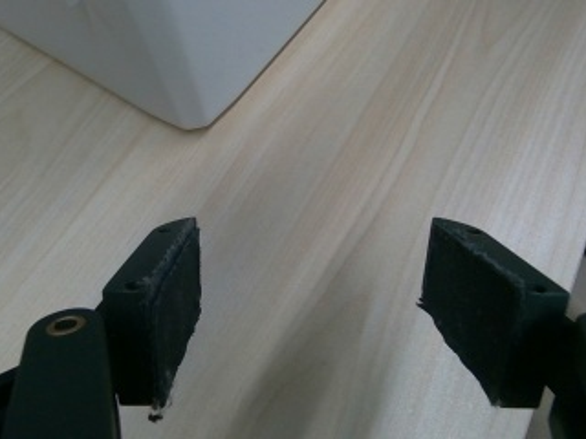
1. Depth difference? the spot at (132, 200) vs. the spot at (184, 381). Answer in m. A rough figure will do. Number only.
0.03
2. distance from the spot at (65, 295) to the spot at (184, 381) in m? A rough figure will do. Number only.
0.06
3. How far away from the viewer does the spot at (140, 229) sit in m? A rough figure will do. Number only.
0.16
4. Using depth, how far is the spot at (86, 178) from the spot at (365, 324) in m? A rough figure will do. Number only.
0.13
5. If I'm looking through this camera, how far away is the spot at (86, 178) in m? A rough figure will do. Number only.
0.17
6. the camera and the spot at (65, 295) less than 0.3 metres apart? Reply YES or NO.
YES
